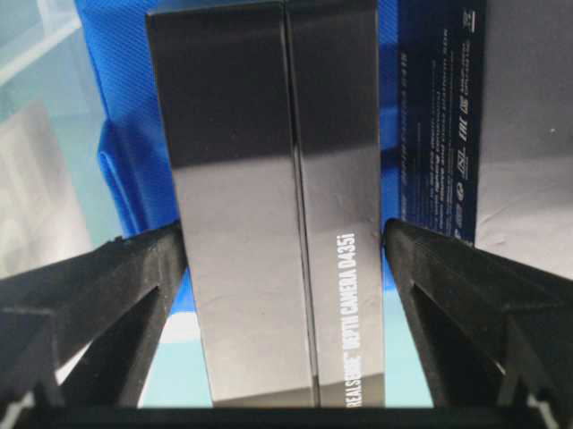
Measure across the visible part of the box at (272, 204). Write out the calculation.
True span ≈ 5.2 cm
Edges: (179, 207), (380, 201)
Span in pixels = √((380 - 179)² + (207 - 201)²) = 201 px
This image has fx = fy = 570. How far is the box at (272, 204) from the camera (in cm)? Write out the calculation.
Depth = focal length · true span / span in pixels = 570 · 5.2 / 201 = 14.7 cm
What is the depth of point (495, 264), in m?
0.117
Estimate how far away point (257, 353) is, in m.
0.165
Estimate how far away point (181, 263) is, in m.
0.168
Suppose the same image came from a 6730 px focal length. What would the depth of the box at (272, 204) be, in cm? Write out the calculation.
Depth = focal length · true span / span in pixels = 6730 · 5.2 / 201 = 174.1 cm
